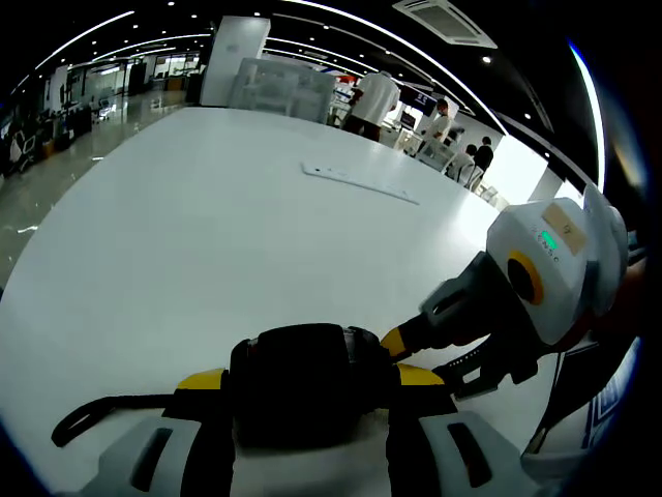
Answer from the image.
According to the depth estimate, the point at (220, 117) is 49.4 cm from the camera.
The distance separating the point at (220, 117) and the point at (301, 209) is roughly 49.4 cm.
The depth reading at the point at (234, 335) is 14.7 cm.
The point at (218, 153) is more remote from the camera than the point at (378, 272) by 8.9 cm.
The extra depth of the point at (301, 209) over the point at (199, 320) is 12.8 cm.
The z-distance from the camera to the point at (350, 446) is 11.3 cm.
